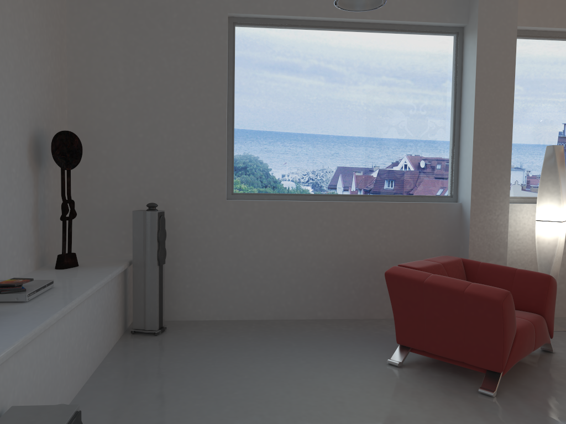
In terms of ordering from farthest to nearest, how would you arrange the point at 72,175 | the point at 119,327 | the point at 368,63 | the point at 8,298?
the point at 368,63 > the point at 72,175 > the point at 119,327 > the point at 8,298

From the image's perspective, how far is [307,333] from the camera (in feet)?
14.8

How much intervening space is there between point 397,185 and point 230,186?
173 cm

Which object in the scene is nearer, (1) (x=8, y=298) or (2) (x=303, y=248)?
(1) (x=8, y=298)

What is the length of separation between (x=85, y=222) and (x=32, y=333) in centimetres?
250

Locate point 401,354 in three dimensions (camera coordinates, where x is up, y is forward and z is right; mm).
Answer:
(-1095, 3771, 912)

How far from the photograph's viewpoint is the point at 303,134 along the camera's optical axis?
16.3 feet

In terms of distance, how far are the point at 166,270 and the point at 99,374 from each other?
1.45 m

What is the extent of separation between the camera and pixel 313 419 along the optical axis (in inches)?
113

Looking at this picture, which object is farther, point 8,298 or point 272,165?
point 272,165

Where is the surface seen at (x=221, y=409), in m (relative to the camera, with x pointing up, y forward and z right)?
(-1.20, 2.99, -0.37)

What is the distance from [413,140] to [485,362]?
2.47m

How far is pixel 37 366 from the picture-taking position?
8.32 feet

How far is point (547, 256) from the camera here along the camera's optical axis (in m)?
4.72

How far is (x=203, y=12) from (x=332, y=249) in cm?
262

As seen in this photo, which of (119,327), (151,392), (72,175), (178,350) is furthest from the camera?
(72,175)

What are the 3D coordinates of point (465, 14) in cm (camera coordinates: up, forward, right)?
(198, 491, 183)

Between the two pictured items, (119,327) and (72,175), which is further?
(72,175)

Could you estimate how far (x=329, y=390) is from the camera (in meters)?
3.28

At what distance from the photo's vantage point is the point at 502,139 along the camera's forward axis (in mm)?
4819

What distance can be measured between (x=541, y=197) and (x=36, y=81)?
4.63 m

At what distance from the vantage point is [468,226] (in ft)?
16.0

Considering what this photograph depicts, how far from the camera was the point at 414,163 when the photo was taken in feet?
16.7
